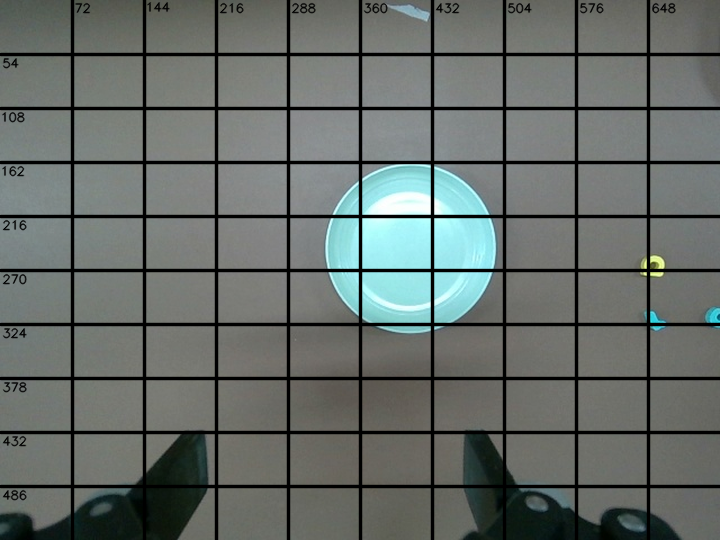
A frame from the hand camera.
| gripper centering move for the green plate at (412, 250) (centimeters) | right: 6.8; up: 6.0 |
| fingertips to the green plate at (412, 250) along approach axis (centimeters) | 36.9 |
